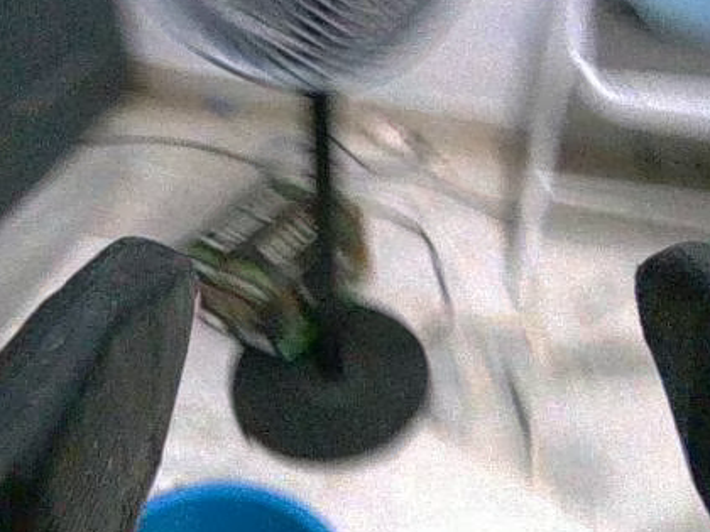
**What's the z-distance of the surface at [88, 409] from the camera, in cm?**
Maybe 6.7 cm.

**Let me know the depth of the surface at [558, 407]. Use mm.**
Somewhere near 971 mm.

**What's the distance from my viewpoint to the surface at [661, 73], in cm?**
Maybe 89.4 cm.

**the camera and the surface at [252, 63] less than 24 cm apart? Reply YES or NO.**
NO.

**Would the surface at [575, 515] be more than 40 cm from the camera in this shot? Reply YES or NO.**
YES.

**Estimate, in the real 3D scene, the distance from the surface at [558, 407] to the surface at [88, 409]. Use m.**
Estimated: 0.974 m.

